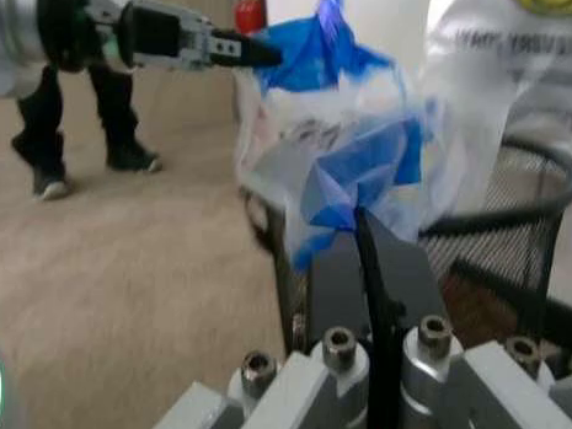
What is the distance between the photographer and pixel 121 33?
1.073 ft

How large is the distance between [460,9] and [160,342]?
1.894 feet

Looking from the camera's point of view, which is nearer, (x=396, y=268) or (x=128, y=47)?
(x=396, y=268)

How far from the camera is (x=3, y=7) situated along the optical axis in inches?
13.25

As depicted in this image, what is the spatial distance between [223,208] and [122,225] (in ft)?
0.882

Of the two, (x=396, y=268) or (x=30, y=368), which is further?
(x=30, y=368)

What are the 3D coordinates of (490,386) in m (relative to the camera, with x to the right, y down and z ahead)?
(0.036, 0.023, 0.067)

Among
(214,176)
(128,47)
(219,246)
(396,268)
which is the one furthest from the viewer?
(214,176)

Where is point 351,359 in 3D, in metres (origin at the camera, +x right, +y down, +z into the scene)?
(0.014, 0.024, 0.085)

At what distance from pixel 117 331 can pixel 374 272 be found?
67.5cm

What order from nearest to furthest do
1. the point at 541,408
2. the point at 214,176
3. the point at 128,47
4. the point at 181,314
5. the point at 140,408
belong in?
the point at 541,408, the point at 128,47, the point at 140,408, the point at 181,314, the point at 214,176

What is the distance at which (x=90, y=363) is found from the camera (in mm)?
632

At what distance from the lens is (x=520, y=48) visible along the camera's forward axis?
0.454 metres

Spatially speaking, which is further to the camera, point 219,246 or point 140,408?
point 219,246

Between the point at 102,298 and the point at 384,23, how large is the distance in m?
0.647

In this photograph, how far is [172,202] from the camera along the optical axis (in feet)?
3.993

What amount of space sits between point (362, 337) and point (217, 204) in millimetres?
1080

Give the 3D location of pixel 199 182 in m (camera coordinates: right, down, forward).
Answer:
(-0.281, -0.078, 1.346)

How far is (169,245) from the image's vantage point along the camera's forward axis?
961mm

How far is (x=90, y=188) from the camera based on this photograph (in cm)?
142.1

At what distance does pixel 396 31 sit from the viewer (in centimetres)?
65.5

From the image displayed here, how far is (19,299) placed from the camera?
2.729 feet

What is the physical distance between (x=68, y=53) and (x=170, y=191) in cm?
98.8
